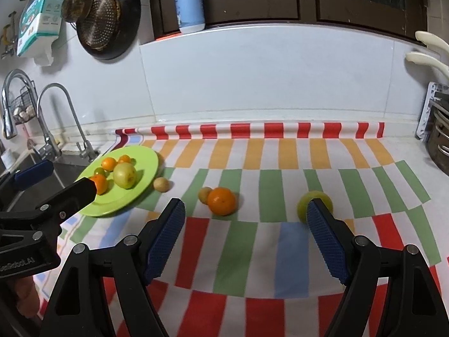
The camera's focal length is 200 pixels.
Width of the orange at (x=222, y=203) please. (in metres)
About 0.040 m.
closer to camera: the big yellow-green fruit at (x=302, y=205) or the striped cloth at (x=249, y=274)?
The striped cloth.
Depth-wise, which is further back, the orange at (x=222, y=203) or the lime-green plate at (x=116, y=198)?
The lime-green plate.
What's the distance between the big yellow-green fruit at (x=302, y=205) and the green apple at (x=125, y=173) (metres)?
About 0.300 m.
